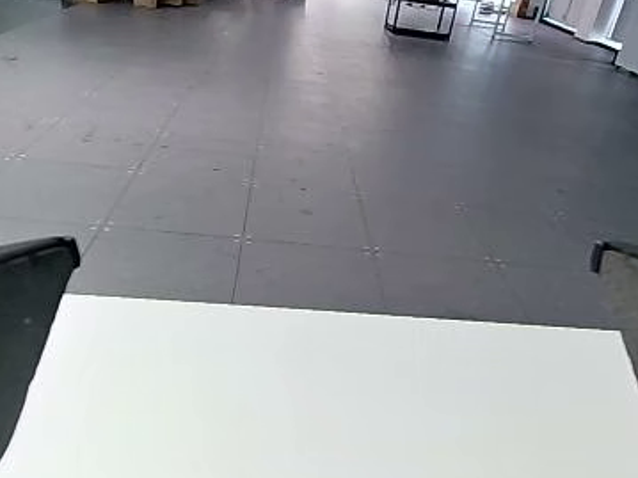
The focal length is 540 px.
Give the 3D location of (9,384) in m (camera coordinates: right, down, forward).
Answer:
(-0.048, 0.022, 0.087)

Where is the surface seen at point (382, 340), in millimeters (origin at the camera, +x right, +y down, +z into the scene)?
(57, 89, 475)

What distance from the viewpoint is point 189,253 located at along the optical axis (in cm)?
153.2

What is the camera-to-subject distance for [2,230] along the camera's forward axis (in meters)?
1.529

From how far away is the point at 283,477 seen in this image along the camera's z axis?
35.6 cm

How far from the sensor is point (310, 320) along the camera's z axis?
1.587 feet

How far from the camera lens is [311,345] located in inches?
18.04

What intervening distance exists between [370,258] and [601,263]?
5.010 feet

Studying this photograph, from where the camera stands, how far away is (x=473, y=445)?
0.394 metres

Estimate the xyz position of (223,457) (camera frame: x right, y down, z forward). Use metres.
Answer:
(-0.062, 0.143, 0.363)

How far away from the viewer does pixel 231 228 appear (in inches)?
65.56

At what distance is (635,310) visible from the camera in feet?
0.278

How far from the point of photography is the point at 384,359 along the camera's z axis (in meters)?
0.457
